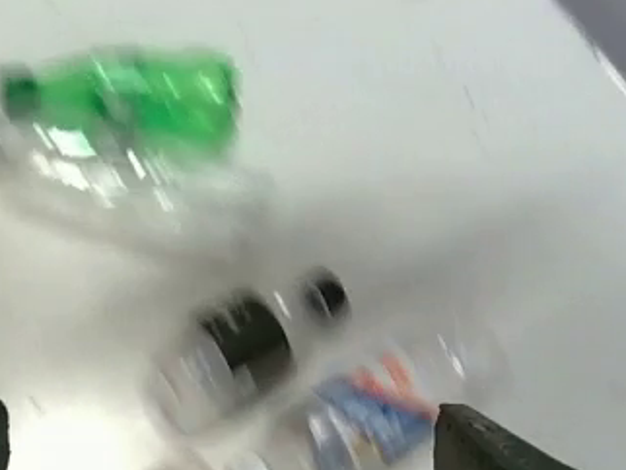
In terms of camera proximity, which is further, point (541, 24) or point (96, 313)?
point (541, 24)

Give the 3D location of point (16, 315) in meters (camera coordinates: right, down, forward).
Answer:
(-0.184, 0.049, 0.458)

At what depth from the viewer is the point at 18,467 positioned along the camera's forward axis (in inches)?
16.39

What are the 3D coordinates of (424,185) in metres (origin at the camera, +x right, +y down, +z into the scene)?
(0.086, -0.037, 0.618)

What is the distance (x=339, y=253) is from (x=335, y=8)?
231 millimetres

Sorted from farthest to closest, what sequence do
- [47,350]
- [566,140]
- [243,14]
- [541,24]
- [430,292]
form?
[541,24], [566,140], [243,14], [430,292], [47,350]

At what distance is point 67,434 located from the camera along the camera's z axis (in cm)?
43.5

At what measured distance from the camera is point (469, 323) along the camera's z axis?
0.57 metres

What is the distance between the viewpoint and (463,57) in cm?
69.9

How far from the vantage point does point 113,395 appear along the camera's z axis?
17.95 inches

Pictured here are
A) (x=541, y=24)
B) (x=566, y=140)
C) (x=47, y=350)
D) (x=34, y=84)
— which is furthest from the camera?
(x=541, y=24)

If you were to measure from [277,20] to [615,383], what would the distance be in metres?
0.39

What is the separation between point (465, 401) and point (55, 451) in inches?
10.81

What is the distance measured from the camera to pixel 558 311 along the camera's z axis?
607 millimetres

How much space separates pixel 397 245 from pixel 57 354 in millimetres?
262

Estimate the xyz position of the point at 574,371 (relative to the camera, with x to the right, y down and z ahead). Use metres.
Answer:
(0.197, 0.104, 0.586)

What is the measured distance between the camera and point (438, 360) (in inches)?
20.47

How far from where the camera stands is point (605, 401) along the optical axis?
0.58 metres

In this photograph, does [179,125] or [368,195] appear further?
[368,195]

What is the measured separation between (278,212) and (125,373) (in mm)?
167

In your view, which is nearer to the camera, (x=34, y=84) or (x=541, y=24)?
(x=34, y=84)

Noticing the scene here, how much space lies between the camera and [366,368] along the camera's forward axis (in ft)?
1.53

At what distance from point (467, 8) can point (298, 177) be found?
0.868ft
